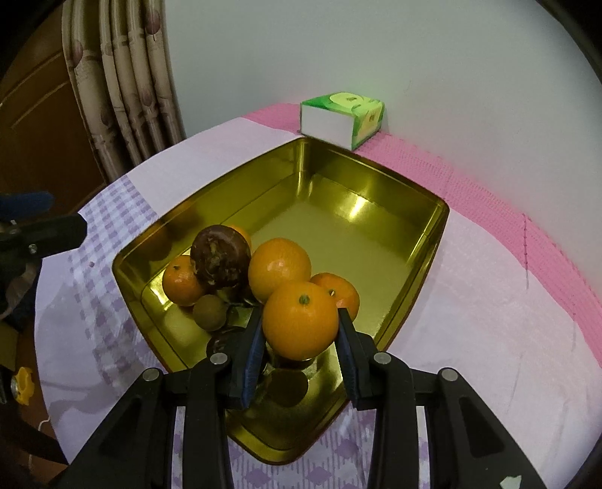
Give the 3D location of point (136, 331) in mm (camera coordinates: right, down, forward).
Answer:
(-134, 62, 148)

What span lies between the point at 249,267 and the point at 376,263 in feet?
0.370

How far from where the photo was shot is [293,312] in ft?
0.318

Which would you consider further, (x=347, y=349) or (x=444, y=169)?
(x=444, y=169)

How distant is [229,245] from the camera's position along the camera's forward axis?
13.5 cm

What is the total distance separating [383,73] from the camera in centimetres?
28.9

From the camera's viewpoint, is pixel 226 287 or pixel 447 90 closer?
pixel 226 287

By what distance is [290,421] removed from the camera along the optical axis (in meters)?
0.119

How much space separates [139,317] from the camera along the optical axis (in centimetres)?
11.5

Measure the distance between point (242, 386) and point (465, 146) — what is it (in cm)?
42.8

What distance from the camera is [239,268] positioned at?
0.136 metres

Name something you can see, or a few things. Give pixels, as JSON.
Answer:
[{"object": "gold metal tray", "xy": [425, 248]}]

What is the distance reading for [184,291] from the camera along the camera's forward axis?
147 millimetres

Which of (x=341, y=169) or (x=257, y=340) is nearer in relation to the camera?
(x=257, y=340)

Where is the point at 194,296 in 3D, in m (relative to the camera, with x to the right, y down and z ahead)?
(-0.074, 0.028, 0.150)

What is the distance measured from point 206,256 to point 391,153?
0.321 metres

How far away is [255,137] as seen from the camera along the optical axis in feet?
1.100

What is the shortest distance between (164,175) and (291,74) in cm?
35.6
